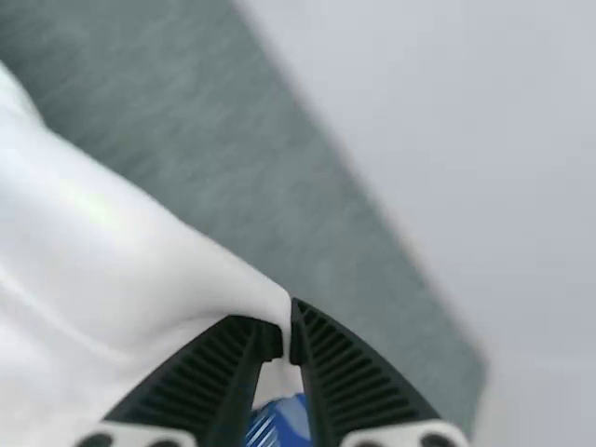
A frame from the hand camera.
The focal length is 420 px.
Looking through the camera, the spot at (531, 58) is about 13.3 inches away.
Along the camera's viewing axis, the spot at (285, 253) is 15.2 inches out.
Relative to the camera, the spot at (369, 282) sits at a depth of 18.3 inches.
The depth of the spot at (564, 343) exceeds that of the spot at (400, 404) by 17.9 inches.
Going straight from the spot at (207, 423) to the spot at (564, 343) covers 23.1 inches.
